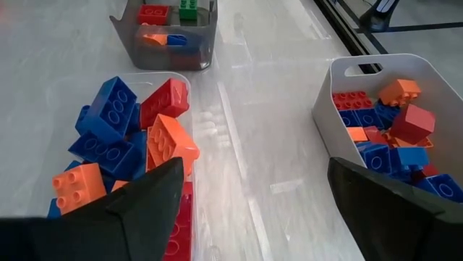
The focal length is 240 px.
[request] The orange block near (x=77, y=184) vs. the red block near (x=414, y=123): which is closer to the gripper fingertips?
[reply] the orange block
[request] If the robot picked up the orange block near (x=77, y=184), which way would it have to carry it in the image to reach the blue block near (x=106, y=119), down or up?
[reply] up
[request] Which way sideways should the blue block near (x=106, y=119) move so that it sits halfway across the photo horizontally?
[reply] right
